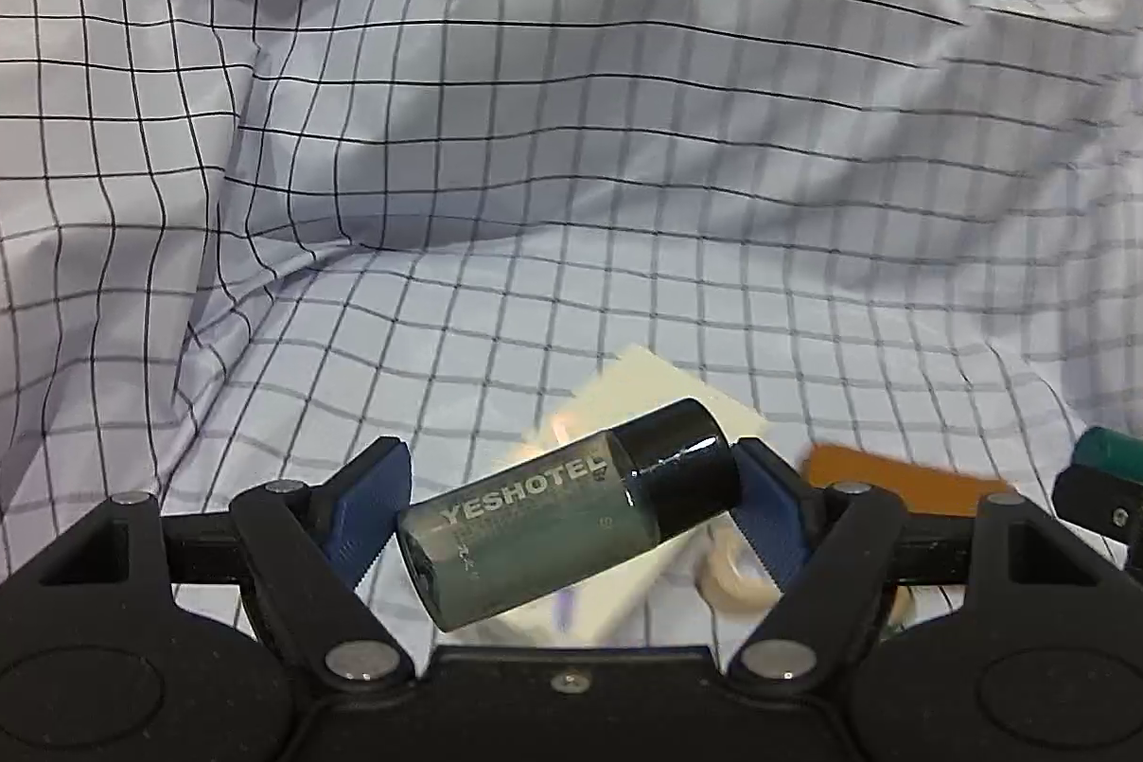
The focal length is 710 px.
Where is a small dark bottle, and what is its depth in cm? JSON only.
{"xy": [484, 547], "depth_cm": 12.5}
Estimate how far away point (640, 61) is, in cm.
42.3
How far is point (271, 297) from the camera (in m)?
0.420
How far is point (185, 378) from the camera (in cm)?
35.8
